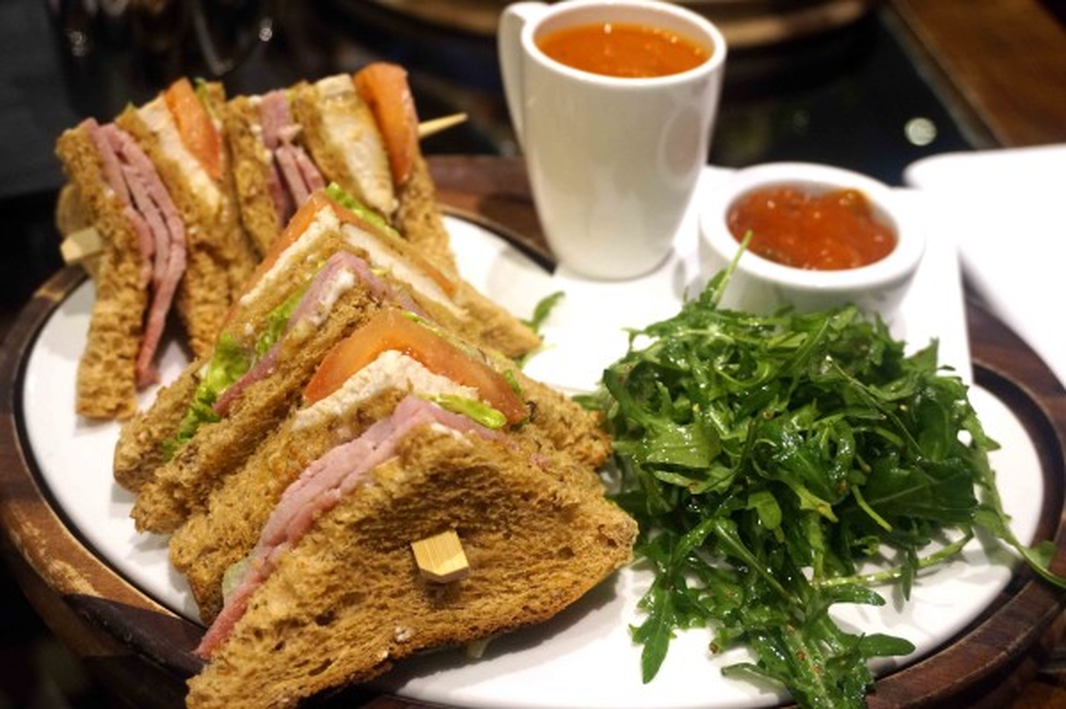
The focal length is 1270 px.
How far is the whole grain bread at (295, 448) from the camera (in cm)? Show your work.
Endpoints: (169, 553), (567, 397)
True size ≈ 11.4 cm
Size in the image = sqrt((567 - 169)^2 + (553 - 397)^2) = 427 px
Depth = focal length * true size / size in the image = 1270 * 11.4 / 427 = 33.9 cm
